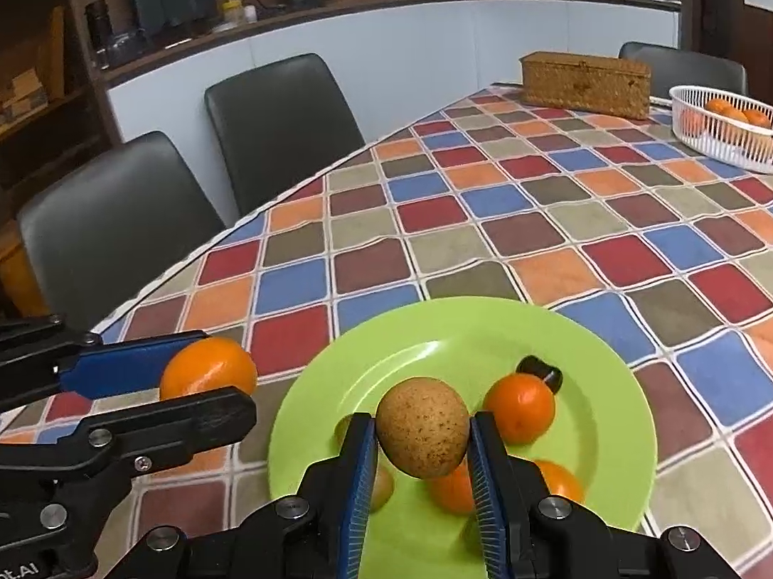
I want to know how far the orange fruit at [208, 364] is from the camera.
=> About 128 mm.
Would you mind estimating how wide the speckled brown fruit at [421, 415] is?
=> About 25 mm.
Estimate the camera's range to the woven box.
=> About 728 mm.
